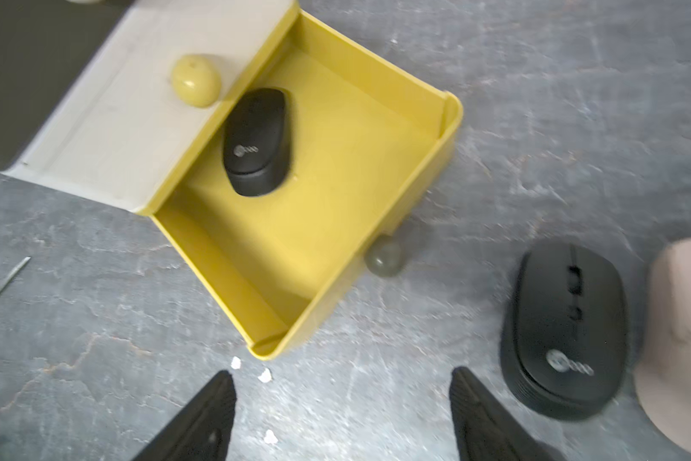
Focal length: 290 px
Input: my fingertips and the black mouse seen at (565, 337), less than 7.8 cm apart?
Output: Nope
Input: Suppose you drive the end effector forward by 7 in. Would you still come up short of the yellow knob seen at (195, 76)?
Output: Nope
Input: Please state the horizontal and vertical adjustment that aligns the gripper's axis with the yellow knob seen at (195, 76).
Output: Left: 8.5 cm; up: 8.6 cm
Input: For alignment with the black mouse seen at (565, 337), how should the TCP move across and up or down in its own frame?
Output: Right: 12.7 cm; down: 3.6 cm
